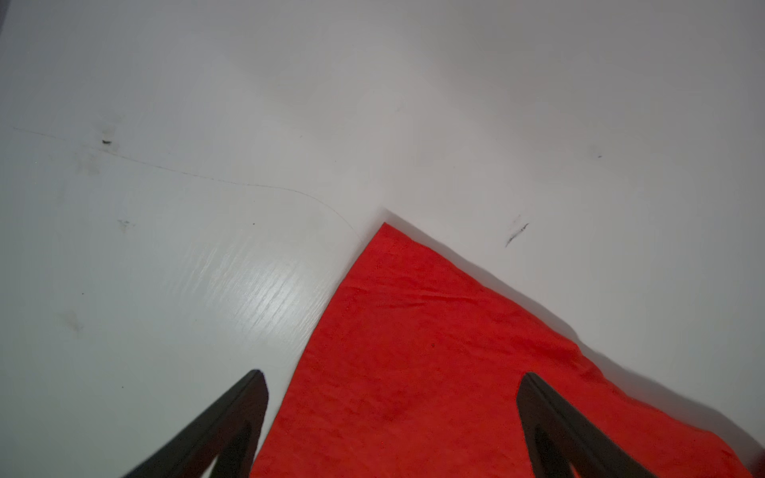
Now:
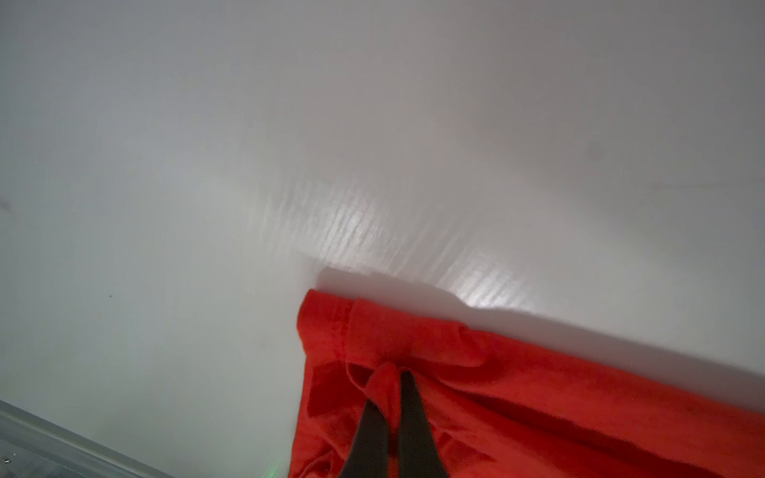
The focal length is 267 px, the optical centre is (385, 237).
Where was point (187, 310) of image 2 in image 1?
[171, 399]
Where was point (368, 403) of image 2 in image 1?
moved
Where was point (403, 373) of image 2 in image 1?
moved
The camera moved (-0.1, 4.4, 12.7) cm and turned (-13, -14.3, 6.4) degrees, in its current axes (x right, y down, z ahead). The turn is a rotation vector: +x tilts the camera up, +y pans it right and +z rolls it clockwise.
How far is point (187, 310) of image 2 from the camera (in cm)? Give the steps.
Match in image 1: (171, 399)
Lens distortion: small, but non-square pixels can throw off triangulation
Depth ≈ 12.2 cm
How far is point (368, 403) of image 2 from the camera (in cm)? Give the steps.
Match in image 1: it moved, so can't triangulate
Depth ≈ 7.8 cm
